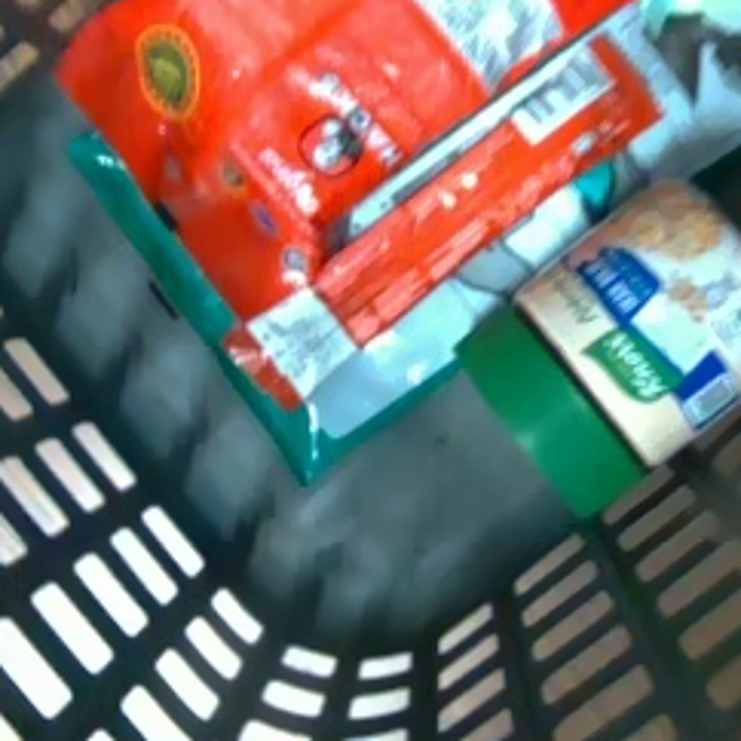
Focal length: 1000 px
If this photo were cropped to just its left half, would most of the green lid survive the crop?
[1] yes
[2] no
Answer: [2] no
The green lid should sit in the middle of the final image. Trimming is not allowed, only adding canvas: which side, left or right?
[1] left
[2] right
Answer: [2] right
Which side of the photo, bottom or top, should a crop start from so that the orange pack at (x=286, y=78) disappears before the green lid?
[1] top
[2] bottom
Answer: [1] top
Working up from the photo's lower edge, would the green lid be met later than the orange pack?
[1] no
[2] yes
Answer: [1] no
